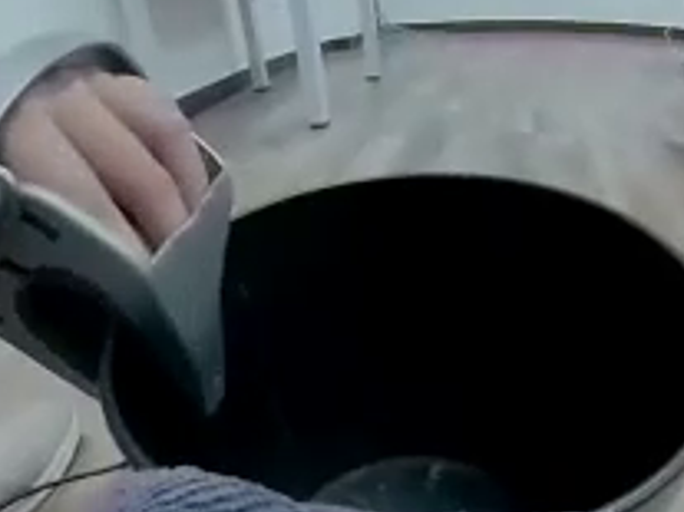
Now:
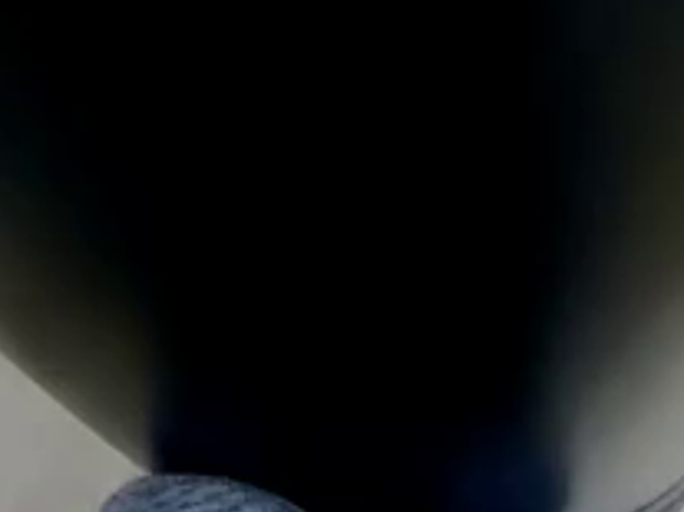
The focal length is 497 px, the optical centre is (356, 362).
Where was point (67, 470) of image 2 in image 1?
out of view
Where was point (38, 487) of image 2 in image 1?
out of view
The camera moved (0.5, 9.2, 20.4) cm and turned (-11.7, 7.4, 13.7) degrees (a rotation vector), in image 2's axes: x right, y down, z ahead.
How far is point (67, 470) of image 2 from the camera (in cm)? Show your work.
Same point in image 1: out of view, so can't triangulate
Depth by eye ≈ 15.7 cm
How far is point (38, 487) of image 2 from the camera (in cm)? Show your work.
Same point in image 1: out of view, so can't triangulate
Depth by eye ≈ 15.4 cm
